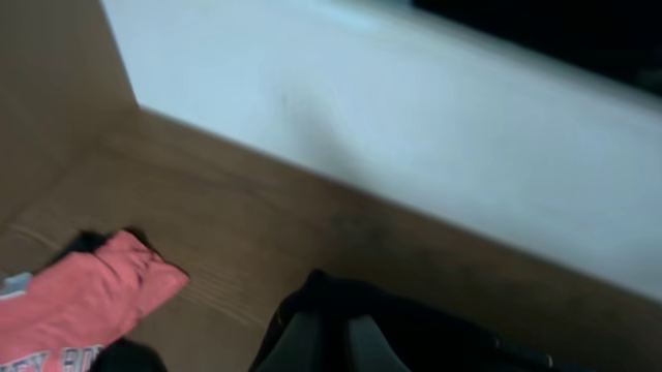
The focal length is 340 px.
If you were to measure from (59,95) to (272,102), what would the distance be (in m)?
0.372

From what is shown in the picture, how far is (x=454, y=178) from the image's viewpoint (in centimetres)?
66.2

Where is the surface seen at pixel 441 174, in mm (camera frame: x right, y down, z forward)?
(212, -24, 662)

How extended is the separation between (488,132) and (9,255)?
0.819 metres

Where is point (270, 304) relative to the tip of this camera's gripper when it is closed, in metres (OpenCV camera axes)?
(-0.109, 0.172, 0.487)

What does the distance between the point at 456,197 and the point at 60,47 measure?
774mm

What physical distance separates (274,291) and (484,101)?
0.472 meters

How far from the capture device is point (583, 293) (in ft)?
2.332

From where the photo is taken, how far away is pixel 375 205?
74.6cm

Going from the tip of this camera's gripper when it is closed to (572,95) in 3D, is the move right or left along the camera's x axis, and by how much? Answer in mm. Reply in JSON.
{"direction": "right", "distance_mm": 342}

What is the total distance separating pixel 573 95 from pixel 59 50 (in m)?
0.813

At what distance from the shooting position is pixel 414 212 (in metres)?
0.754

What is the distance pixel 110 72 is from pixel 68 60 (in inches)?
3.69

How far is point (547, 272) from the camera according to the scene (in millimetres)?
727

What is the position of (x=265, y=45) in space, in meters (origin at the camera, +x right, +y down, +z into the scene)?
(-0.115, -0.237, 0.566)

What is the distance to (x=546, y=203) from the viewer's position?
2.093 ft

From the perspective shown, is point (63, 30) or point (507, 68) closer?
point (507, 68)

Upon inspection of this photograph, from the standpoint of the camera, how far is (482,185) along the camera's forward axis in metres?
0.653

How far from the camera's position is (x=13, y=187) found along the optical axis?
56.9 cm

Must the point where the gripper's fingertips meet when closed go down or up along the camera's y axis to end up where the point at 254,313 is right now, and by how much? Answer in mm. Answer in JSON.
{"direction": "down", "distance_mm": 183}

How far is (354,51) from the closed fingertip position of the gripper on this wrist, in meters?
0.496

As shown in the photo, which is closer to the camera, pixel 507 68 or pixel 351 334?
pixel 351 334

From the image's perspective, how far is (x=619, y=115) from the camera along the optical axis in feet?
1.562

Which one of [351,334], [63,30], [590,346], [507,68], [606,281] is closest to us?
[351,334]

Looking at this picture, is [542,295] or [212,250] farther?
[542,295]

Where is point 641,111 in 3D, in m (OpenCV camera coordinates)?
(0.431, -0.105, 0.465)

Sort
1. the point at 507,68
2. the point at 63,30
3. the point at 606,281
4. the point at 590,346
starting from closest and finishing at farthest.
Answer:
1. the point at 507,68
2. the point at 63,30
3. the point at 590,346
4. the point at 606,281
